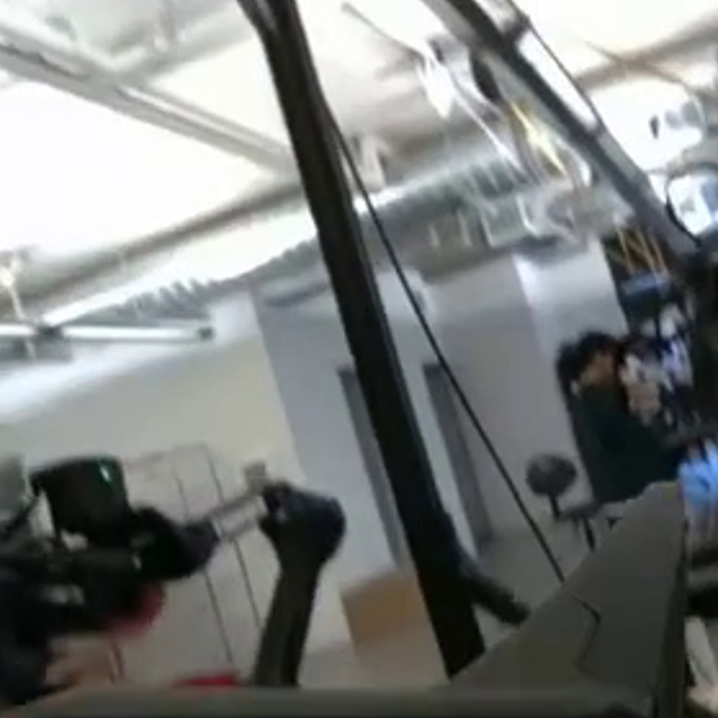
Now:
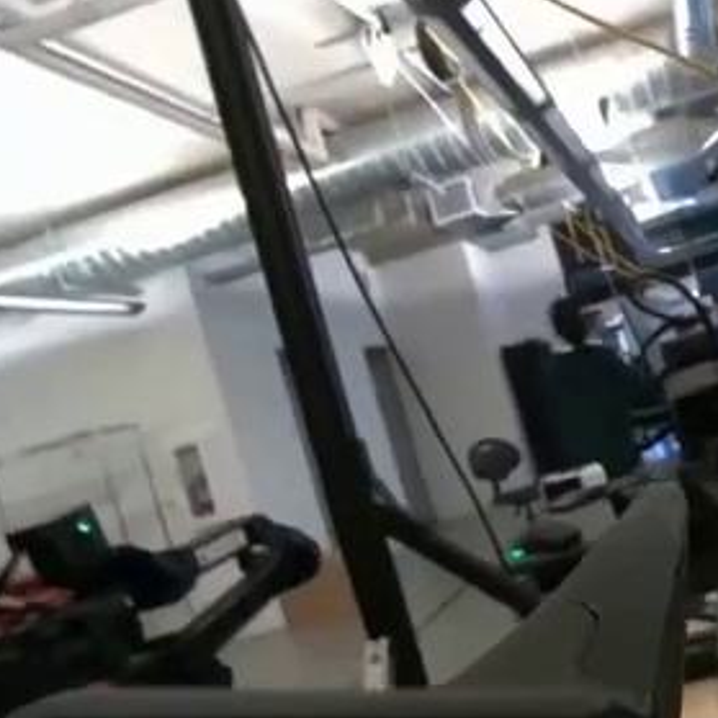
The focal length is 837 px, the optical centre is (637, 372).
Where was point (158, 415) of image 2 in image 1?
[226, 436]
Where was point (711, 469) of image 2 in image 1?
out of view
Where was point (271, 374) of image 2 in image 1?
[333, 393]
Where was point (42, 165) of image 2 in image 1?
[118, 201]
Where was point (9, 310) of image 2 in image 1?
[87, 340]
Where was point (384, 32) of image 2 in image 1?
[438, 62]
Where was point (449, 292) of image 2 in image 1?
[502, 307]
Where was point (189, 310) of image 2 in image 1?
[254, 333]
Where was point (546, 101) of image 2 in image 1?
[598, 126]
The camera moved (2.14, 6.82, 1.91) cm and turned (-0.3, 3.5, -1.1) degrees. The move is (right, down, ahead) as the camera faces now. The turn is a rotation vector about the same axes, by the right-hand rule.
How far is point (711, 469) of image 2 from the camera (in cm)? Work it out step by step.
In image 1: out of view, so can't triangulate
Depth by eye ≈ 61.0 cm
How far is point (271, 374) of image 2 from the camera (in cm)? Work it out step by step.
In image 1: (333, 393)
Lens distortion: small
Corrected for the turn = (333, 393) rotated by (0.3, -3.5, 1.1) degrees = (273, 383)
Shift in y = 383 - 374 = 9 px, too small to triangulate
Depth by eye ≈ 573.0 cm
